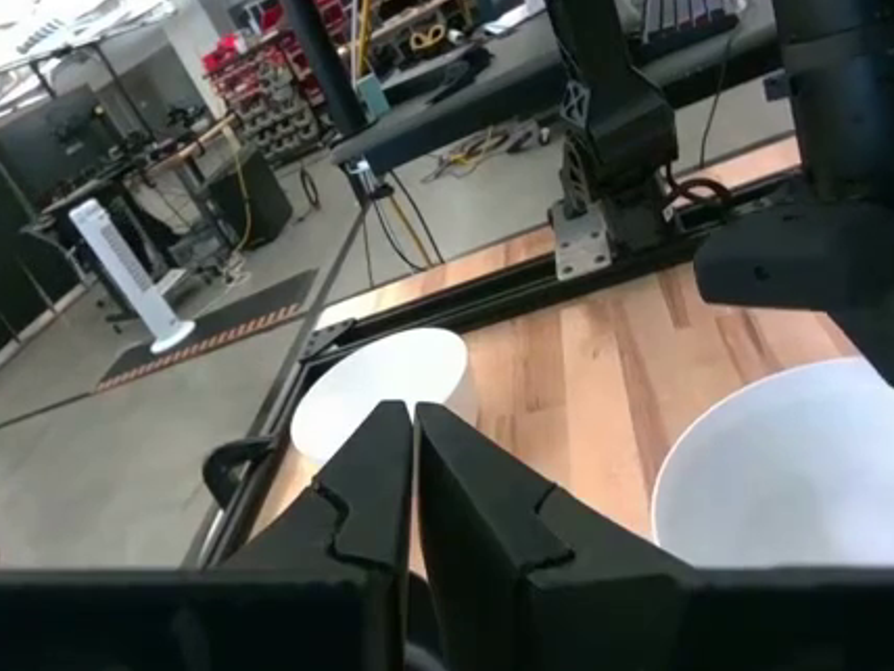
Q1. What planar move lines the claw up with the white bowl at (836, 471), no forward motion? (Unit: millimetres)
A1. right 230 mm, down 131 mm

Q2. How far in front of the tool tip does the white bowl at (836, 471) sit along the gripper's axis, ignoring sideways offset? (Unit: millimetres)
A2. approximately 187 mm

